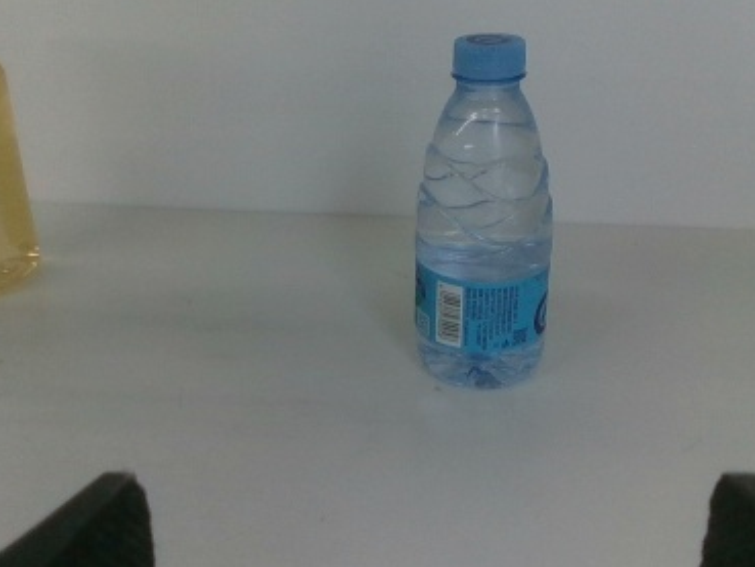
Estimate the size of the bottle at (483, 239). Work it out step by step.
Real span: about 16.3 cm
Opposite edges: (483, 35), (483, 387)
Apparent span = 387 - 35 = 352 px
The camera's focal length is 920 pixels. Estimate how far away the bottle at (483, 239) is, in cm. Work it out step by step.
Distance = focal length * real span / apparent span = 920 * 16.3 / 352 = 42.6 cm
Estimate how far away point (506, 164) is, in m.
0.405
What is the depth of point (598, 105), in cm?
60.1
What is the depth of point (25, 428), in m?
0.426
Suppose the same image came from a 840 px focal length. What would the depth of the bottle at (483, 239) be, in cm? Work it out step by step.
Distance = focal length * real span / apparent span = 840 * 16.3 / 352 = 38.9 cm
